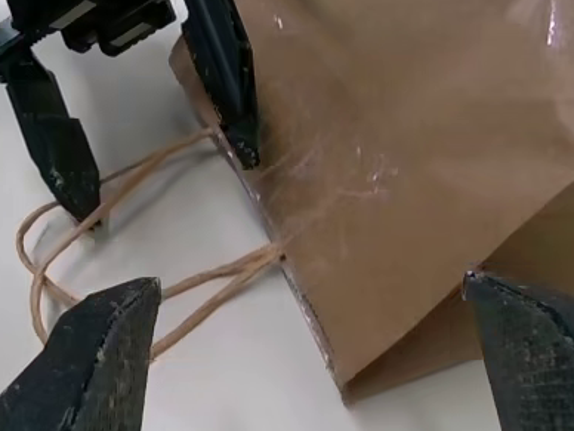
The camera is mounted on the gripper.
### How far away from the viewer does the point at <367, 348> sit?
about 17.2 cm

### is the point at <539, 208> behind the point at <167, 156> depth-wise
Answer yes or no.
no

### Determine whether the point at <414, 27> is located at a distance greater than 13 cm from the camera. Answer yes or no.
yes

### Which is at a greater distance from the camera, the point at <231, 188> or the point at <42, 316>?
the point at <231, 188>

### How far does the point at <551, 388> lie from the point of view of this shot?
about 7.5 cm

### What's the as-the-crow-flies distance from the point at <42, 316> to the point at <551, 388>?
about 18.1 cm

